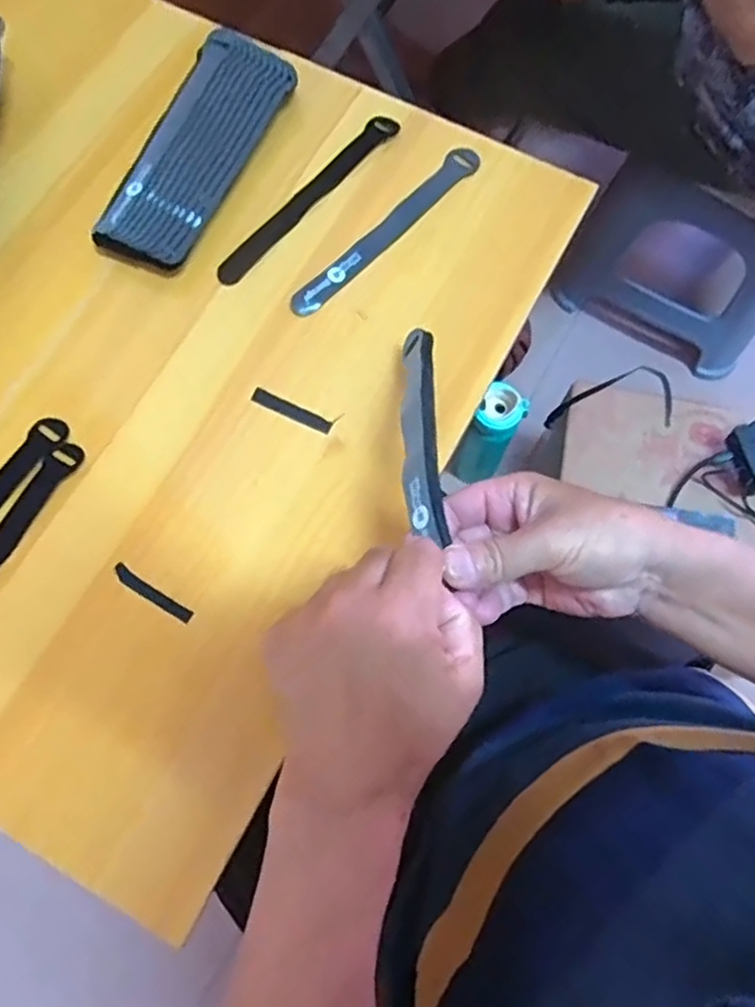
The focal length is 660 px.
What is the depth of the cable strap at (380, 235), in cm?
50.9
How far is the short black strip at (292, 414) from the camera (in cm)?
46.3
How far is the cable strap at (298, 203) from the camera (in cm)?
52.0
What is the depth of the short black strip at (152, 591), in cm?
42.6
